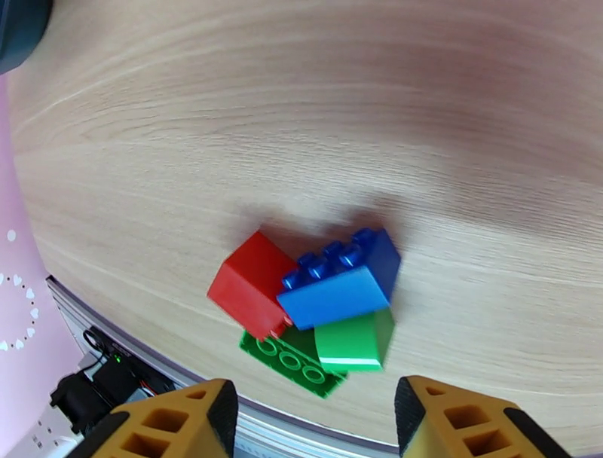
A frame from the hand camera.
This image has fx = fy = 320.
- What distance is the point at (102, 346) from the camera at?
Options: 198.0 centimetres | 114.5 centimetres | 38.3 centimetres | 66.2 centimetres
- 38.3 centimetres
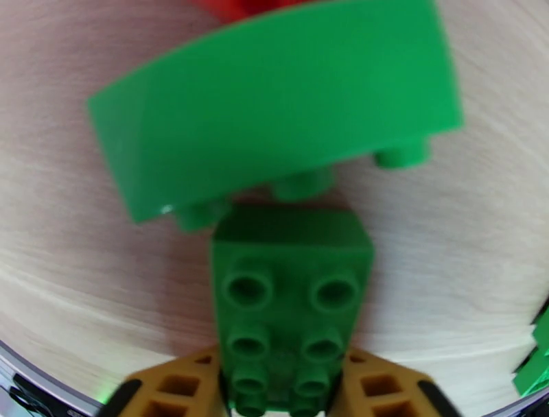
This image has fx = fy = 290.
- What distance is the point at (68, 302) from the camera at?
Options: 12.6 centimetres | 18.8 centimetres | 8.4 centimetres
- 8.4 centimetres
